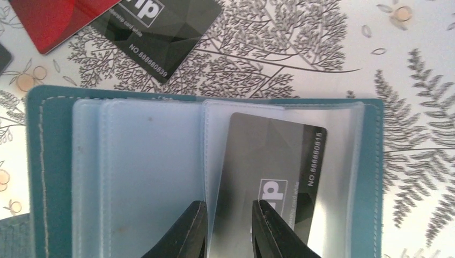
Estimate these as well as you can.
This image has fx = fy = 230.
1. How much further along its pointing direction must the tool tip go to reach the level of the red card at (52,19)? Round it.
about 0.07 m
2. how do i move the hand so it points straight at the red card at (52,19), left/right and up/down
Round it.
0.11 m to the left and 0.07 m up
3. What's the straight-line gap from fingertip to the black VIP card at (269,145)? Round it.
about 0.03 m
